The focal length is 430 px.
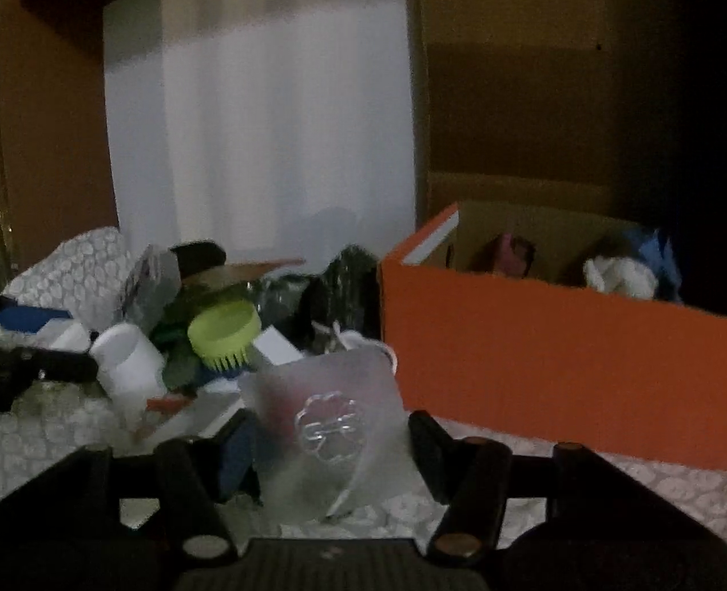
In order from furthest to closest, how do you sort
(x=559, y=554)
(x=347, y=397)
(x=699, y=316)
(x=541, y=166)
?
(x=541, y=166)
(x=699, y=316)
(x=347, y=397)
(x=559, y=554)

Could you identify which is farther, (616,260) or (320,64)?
(320,64)

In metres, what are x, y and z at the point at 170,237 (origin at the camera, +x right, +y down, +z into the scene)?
(-0.266, -0.084, 0.547)

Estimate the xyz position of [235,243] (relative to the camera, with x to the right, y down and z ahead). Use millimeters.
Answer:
(-159, -67, 521)

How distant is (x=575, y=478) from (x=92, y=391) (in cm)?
34.8

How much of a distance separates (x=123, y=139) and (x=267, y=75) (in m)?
0.248

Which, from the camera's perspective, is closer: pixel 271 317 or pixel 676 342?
pixel 676 342

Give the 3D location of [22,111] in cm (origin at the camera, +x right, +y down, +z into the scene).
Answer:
(-43.5, -25.4, 38.7)

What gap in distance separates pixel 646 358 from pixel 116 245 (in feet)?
2.117

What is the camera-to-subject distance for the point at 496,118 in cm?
37.6

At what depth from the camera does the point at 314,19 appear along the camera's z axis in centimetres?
39.8

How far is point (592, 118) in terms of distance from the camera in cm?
34.5

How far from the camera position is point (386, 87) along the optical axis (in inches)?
16.02

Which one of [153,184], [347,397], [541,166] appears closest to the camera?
[347,397]

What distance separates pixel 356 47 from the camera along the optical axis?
399mm

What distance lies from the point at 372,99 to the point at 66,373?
377 mm

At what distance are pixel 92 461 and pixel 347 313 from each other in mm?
220

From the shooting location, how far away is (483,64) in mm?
360

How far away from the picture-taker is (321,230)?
0.482 metres

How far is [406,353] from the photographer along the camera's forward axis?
0.883 feet

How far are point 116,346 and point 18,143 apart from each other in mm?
365

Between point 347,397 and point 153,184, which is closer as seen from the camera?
point 347,397

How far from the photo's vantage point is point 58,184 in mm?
467
